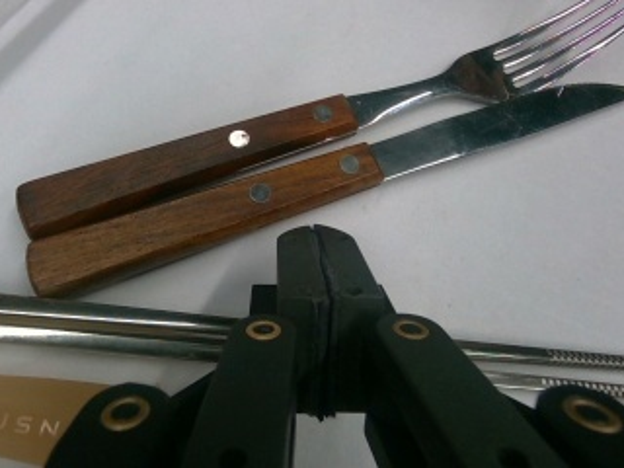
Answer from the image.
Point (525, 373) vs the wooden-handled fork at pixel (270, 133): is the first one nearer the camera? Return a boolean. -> True
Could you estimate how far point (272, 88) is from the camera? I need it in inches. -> 6 in.
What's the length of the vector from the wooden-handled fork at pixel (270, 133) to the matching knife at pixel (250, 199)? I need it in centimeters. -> 2 cm.
